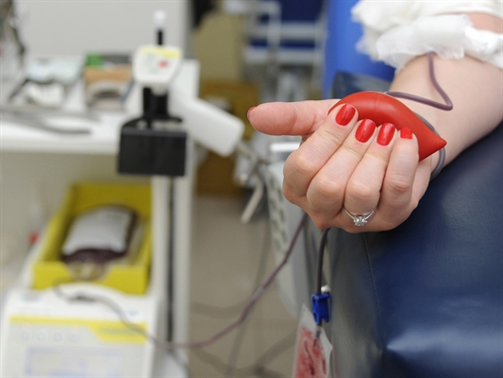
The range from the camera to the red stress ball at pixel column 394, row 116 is 25.3 in.
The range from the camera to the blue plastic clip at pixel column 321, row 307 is 28.0 in.
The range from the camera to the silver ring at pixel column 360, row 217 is 24.7 in.
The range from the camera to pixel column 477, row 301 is 22.8 in.
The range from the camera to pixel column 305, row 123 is 26.6 in.
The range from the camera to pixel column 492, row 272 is 23.8 in.
